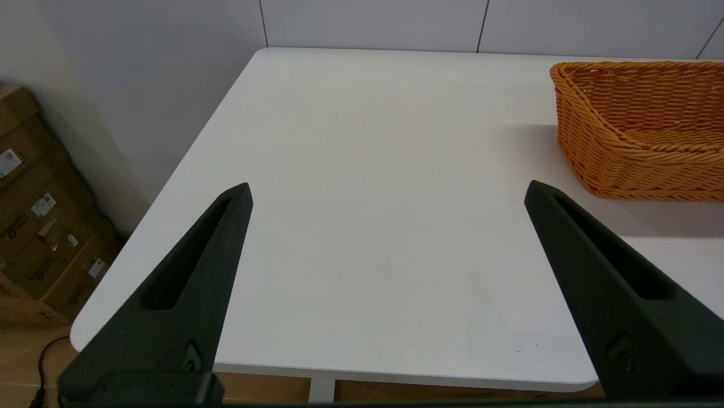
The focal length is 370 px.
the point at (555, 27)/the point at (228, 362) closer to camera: the point at (228, 362)
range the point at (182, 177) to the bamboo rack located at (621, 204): not in the image
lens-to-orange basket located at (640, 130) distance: 19.6 inches
